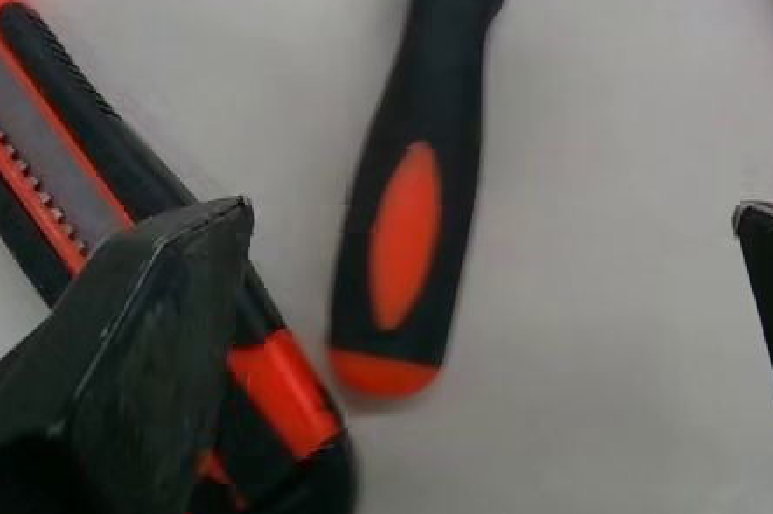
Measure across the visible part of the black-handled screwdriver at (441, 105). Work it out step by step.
Physical size ≈ 2.2 cm
Edge pixels: (383, 94), (481, 113)
Size in the image = √((481 - 383)² + (113 - 94)²) = 100 px
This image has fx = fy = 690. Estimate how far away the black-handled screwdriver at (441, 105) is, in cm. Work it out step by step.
Distance = focal length × physical size / size in the image = 690 × 2.2 / 100 = 15.2 cm
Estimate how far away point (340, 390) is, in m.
0.157
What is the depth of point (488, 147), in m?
0.163
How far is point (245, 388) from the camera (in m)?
0.140
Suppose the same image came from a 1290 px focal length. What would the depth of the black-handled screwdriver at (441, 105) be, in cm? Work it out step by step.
Distance = focal length × physical size / size in the image = 1290 × 2.2 / 100 = 28.4 cm
